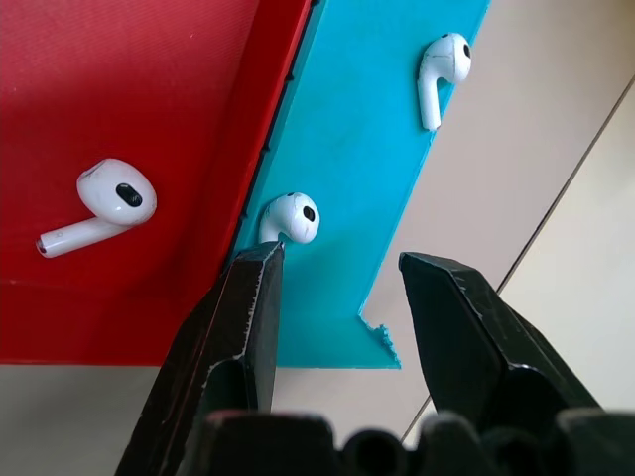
Prompt: Quick one: depth of the earbud at pixel (289, 216)?
(a) 0.111 m (b) 0.205 m
Response: (a) 0.111 m

Prompt: Would you mind estimating how wide the earbud at pixel (289, 216) is?
(a) 0.029 m (b) 0.017 m
Response: (b) 0.017 m

Prompt: Report the depth value at the teal tray at pixel (367, 148).
(a) 0.130 m (b) 0.348 m (c) 0.080 m (d) 0.213 m
Response: (a) 0.130 m

